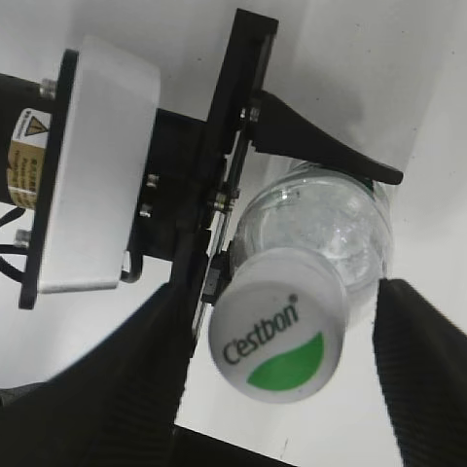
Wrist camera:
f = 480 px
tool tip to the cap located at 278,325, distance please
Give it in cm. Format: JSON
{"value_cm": 1.3}
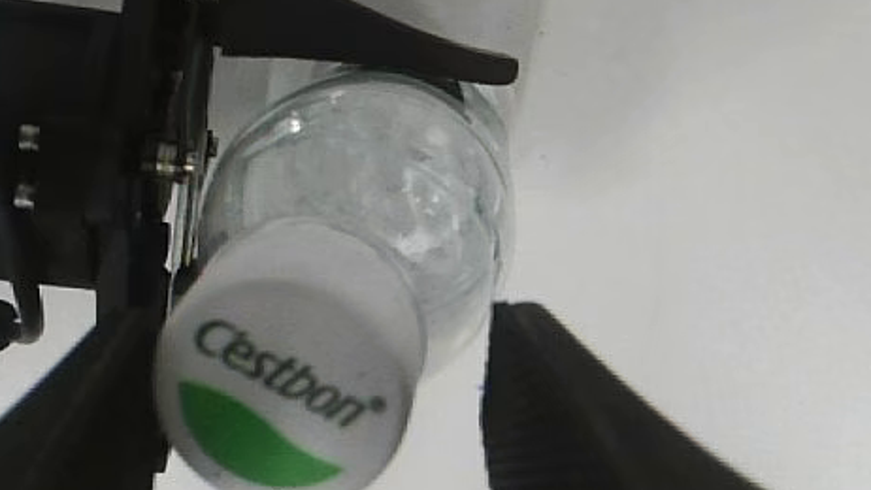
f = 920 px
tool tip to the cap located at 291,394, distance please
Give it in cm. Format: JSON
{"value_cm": 1.4}
